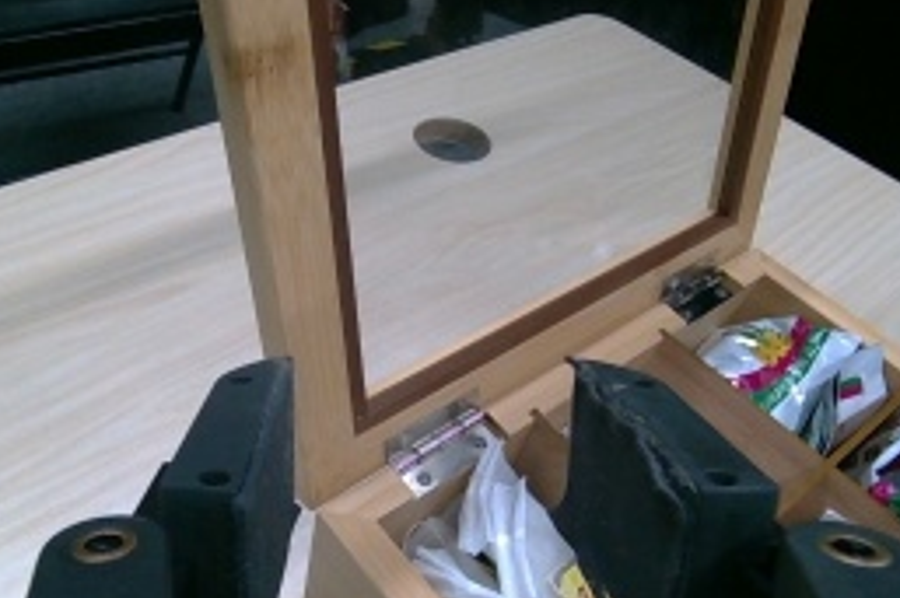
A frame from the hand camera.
Would a ruler show the metal hinge at (435, 449) as wider than 30 mm? Yes or no?
Answer:
No
Between the lid at (481, 187) and the metal hinge at (435, 449), what's the distance? In millimetres, please. Reply in plain English.
Answer:
Around 79 mm.
